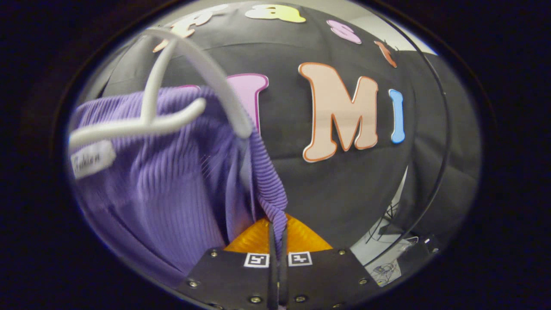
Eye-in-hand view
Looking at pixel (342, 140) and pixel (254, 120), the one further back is pixel (342, 140).
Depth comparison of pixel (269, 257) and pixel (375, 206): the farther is pixel (375, 206).
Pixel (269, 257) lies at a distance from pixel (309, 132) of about 315 mm.
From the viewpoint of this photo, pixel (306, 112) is 315 mm away.
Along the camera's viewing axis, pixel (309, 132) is 332 mm out.
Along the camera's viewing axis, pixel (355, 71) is 308 mm out.
